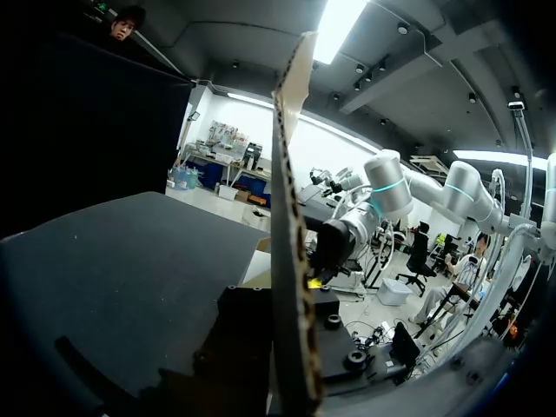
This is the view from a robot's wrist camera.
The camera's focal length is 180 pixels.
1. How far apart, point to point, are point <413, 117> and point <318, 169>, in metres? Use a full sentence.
The estimated distance from point <318, 169> to point <413, 117> is 2.85 meters.
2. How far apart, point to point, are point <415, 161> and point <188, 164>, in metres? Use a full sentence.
The estimated distance from point <188, 164> to point <415, 161> is 6.08 meters.
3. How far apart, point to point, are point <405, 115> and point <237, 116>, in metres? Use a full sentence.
The estimated distance from point <237, 116> to point <405, 115> is 4.39 meters.
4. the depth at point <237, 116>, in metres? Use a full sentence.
Seen from the camera, point <237, 116> lies at a depth of 4.60 meters.
